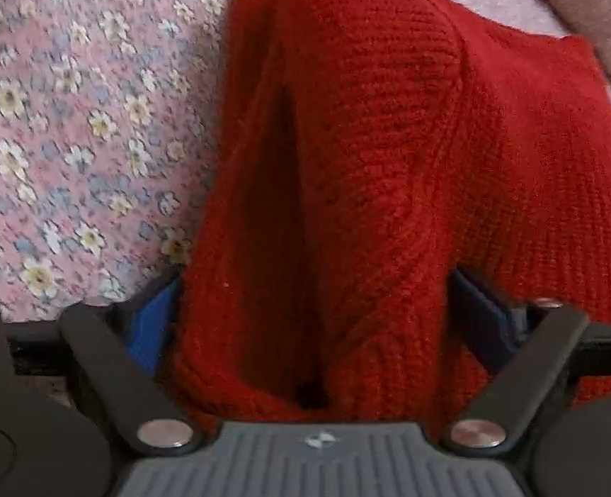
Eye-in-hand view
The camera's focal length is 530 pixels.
Work out which of point [379, 8] and point [197, 213] is closer to the camera. Format: JSON Answer: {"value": "point [379, 8]"}
How far into the scene is point [41, 210], counting from the camera, in meters? Format: JSON Answer: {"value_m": 0.134}
Tell me the distance between the camera and point [570, 160]. (in meters) Format: JSON Answer: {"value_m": 0.164}
camera distance: point [379, 165] less than point [174, 259]? Format: JSON Answer: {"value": true}
what's the real distance point [41, 210] to point [197, 213]
(in meters) Format: JSON Answer: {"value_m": 0.052}
From where this photo was taken, how far away is point [592, 183], in meters? Format: JSON Answer: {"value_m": 0.162}
